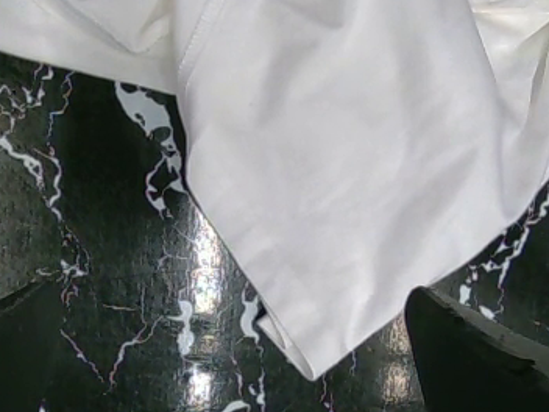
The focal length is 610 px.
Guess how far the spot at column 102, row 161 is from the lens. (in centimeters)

approx. 27.5 centimeters

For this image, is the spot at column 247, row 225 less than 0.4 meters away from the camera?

yes

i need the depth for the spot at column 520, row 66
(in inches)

approx. 12.7 inches

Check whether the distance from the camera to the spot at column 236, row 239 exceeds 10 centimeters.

yes

